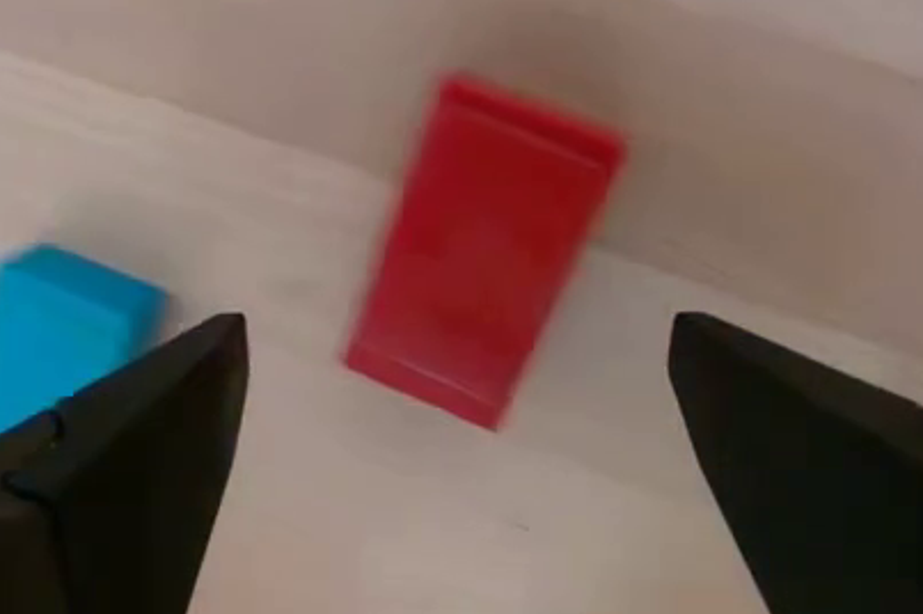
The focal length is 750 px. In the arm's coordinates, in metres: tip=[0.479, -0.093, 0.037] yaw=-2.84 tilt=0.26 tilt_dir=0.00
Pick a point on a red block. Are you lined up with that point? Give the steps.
Red block: at (518, 163)
Spot straight below the gripper: (496, 276)
Error right in the picture ~ 0.002 m
Error up in the picture ~ 0.021 m
Picture right, in the arm's axes = (cos(yaw), sin(yaw)) = (cos(-2.84), sin(-2.84)) = (-0.955, -0.297)
Picture up, in the arm's axes = (-sin(yaw), cos(yaw)) = (0.297, -0.955)
Move = error right * picture right + error up * picture up = 0.002 * (-0.955, -0.297) + 0.021 * (0.297, -0.955) = (0.004, -0.021) m
Goal = tip + move = (0.479, -0.093) + (0.004, -0.021) = (0.483, -0.114) m
Length of the move = sqrt(0.004**2 + (-0.021)**2) = 0.021 m
Lined up (within 0.02 m)? 0.021 >= 0.02, so no
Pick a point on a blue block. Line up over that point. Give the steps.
Blue block: at (74, 315)
Spot straight below the gripper: (496, 276)
Error right in the picture ~ -0.089 m
Error up in the picture ~ -0.016 m
Picture right, in the arm's axes = (cos(yaw), sin(yaw)) = (cos(-2.84), sin(-2.84)) = (-0.955, -0.297)
Picture up, in the arm's axes = (-sin(yaw), cos(yaw)) = (0.297, -0.955)
Move = error right * picture right + error up * picture up = -0.089 * (-0.955, -0.297) + (-0.016) * (0.297, -0.955) = (0.080, 0.042) m
Goal = tip + move = (0.479, -0.093) + (0.080, 0.042) = (0.559, -0.051) m
Length of the move = sqrt(0.080**2 + 0.042**2) = 0.090 m
Lined up to begin with (within 0.02 m)? 0.090 >= 0.02, so no
